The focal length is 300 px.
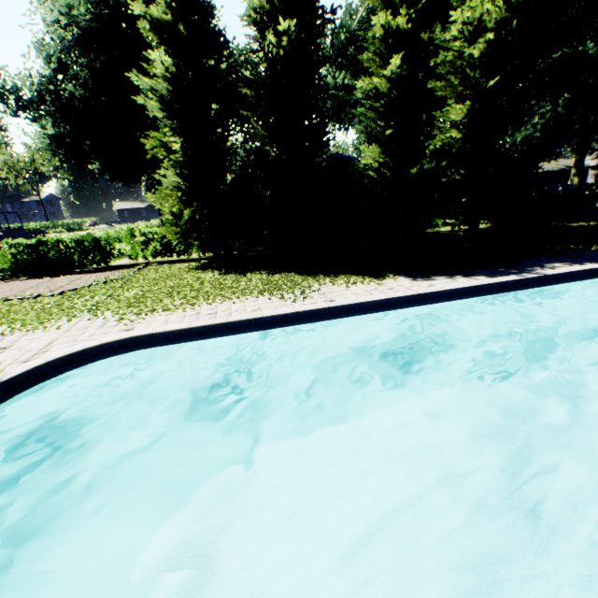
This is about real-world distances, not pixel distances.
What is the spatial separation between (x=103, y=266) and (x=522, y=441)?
18.9 meters

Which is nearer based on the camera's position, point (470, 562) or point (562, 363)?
point (470, 562)

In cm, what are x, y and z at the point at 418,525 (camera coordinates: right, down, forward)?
(197, 375, 495)

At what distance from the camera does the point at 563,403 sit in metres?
7.05

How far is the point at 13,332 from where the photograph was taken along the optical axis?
734 centimetres

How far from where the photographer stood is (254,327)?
7262 mm

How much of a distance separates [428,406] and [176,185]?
12.7 meters

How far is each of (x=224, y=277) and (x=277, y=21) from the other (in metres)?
10.2

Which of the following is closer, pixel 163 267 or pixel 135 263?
pixel 163 267

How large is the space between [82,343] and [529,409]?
10240 millimetres

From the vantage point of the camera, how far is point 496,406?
722cm

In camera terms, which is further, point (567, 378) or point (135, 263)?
point (135, 263)

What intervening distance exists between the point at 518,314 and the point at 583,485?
4963 millimetres

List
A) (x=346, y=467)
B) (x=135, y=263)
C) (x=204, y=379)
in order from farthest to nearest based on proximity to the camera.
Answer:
(x=135, y=263) > (x=204, y=379) > (x=346, y=467)

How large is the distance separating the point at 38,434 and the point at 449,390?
9.30 meters

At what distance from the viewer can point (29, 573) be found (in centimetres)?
503

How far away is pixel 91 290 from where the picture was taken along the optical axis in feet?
36.2

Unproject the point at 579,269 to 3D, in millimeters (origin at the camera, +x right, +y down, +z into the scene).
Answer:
(8408, -881, 8953)

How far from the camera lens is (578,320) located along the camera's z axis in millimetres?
9633

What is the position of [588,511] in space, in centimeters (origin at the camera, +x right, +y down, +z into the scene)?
(467, 343, 482)

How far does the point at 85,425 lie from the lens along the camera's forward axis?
254 inches

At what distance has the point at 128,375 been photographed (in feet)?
22.4

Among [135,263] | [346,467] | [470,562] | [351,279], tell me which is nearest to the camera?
[470,562]
